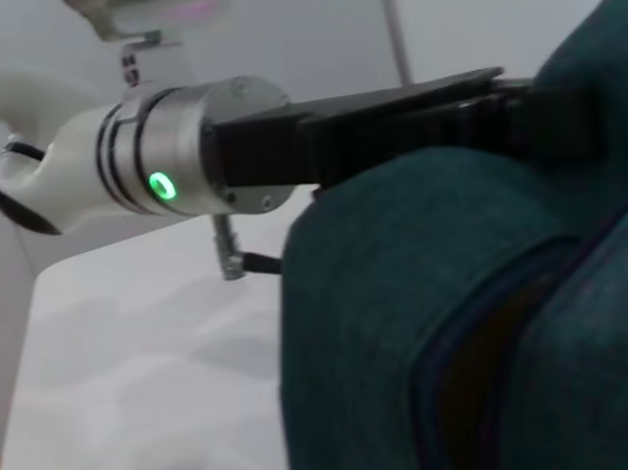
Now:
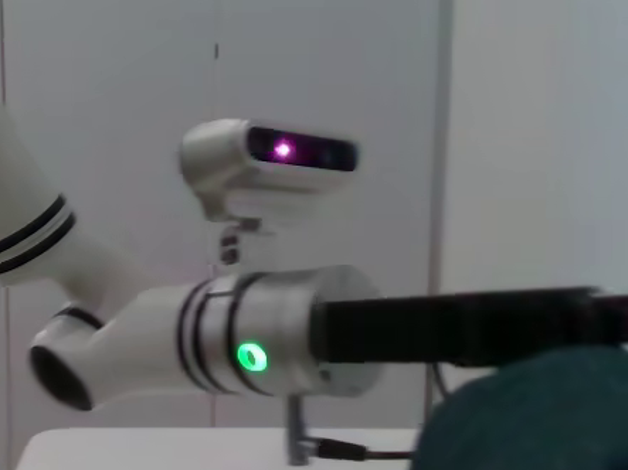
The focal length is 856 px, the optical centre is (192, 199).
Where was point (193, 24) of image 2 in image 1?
out of view
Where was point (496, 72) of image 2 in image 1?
out of view
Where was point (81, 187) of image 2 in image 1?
[20, 33]
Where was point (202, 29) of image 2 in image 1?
out of view
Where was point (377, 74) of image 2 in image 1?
out of view
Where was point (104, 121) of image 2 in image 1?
out of view
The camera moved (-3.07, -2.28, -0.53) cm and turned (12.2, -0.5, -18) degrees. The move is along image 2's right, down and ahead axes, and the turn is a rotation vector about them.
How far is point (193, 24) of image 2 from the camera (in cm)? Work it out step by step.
Same point in image 1: out of view, so can't triangulate
Depth by eye ≈ 141.1 cm
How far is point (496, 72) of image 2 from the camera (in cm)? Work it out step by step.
Same point in image 1: out of view, so can't triangulate
Depth by eye ≈ 117.7 cm
